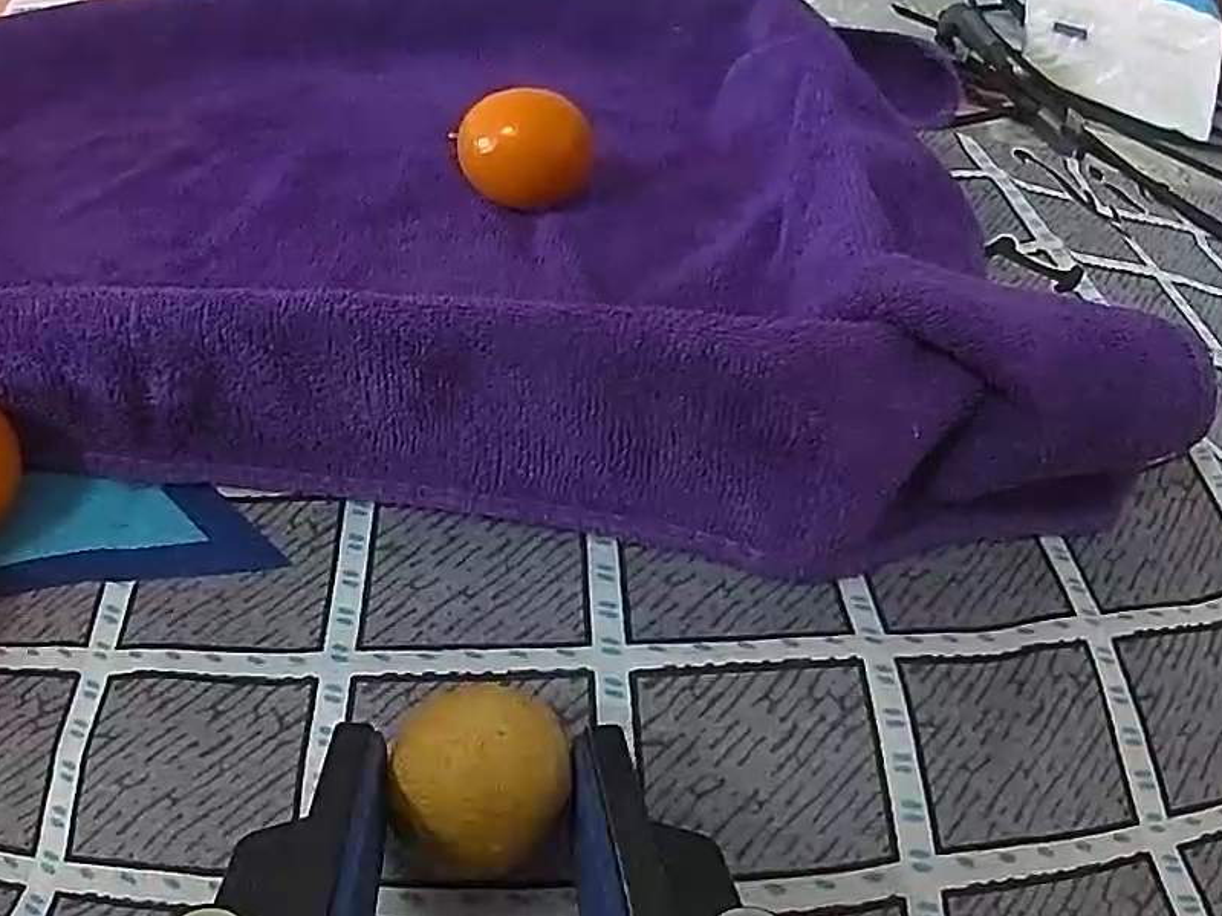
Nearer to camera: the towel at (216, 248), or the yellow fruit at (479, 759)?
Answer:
the yellow fruit
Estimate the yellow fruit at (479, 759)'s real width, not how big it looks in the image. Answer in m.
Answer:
0.023 m
